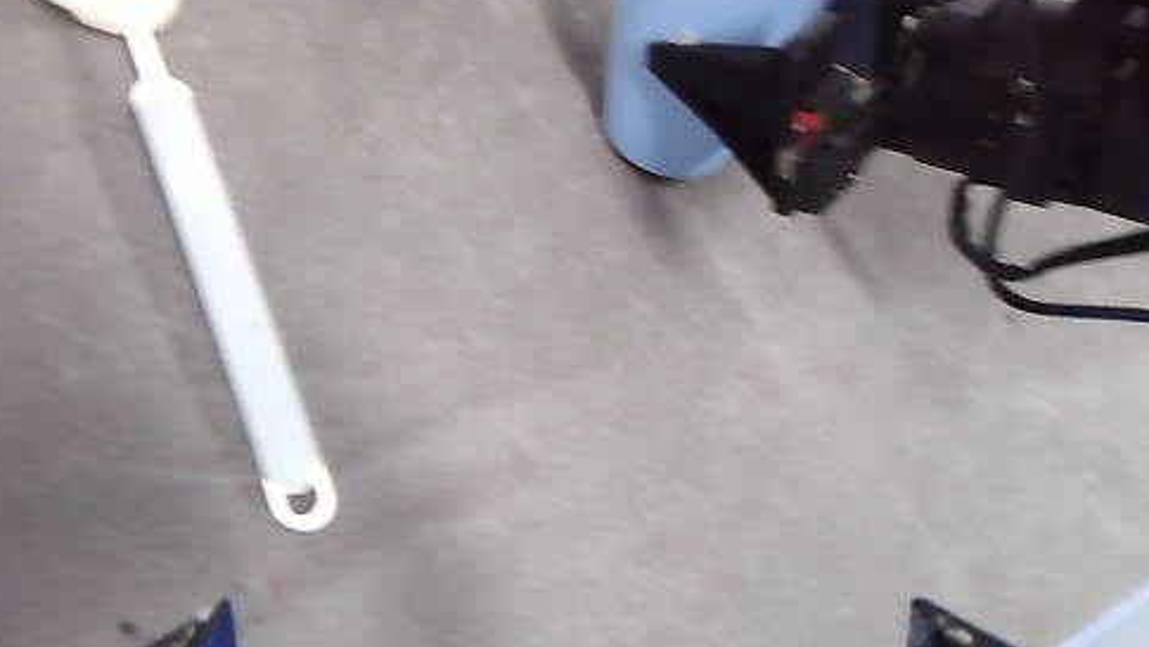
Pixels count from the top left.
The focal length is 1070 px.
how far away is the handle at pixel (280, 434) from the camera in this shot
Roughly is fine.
roughly 35 centimeters
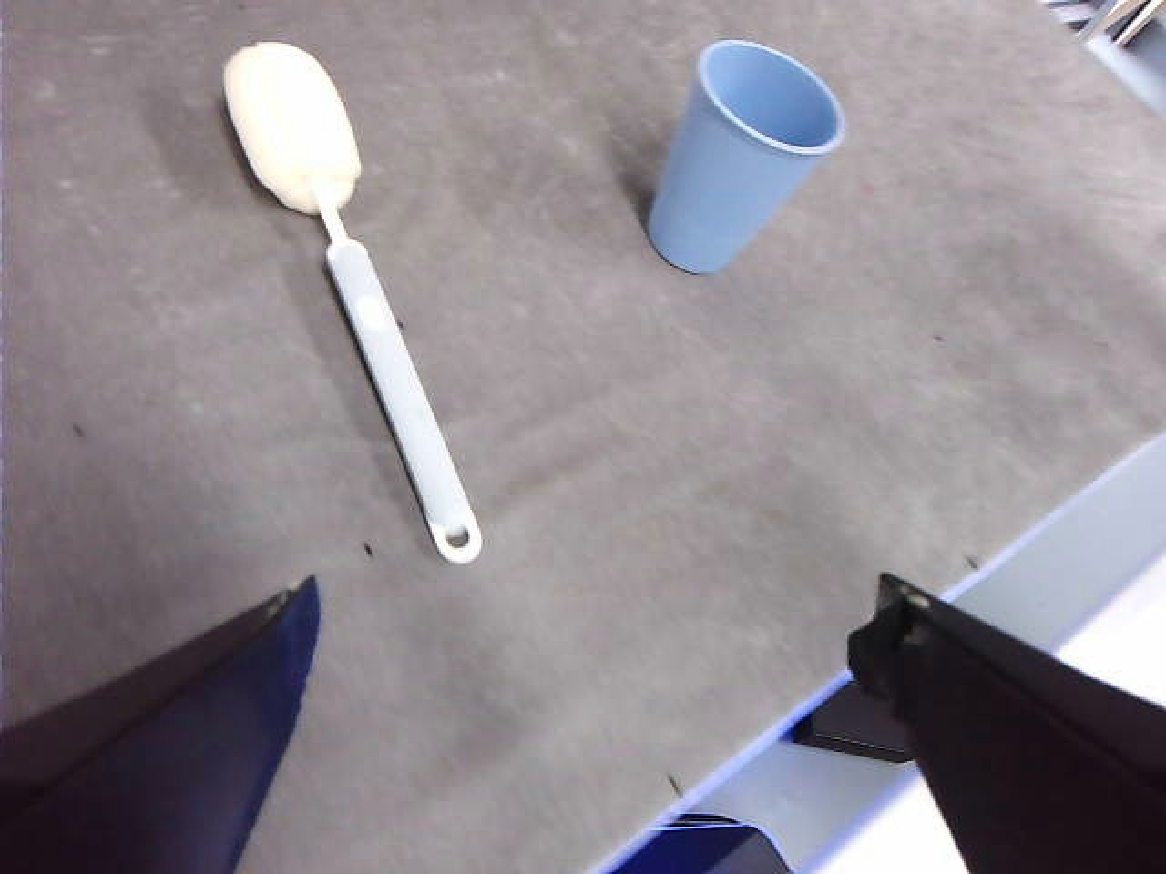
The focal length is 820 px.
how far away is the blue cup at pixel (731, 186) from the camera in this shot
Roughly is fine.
roughly 44 centimeters
